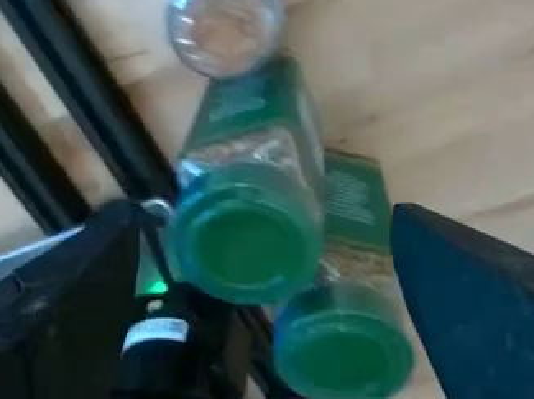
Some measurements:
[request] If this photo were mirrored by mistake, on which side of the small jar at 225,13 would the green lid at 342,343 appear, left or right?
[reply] left
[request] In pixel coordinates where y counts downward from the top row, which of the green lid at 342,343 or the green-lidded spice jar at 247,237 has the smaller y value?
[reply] the green-lidded spice jar
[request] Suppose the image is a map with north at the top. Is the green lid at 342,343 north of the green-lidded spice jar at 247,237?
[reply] no
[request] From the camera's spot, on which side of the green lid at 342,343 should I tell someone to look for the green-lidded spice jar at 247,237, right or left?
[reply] left
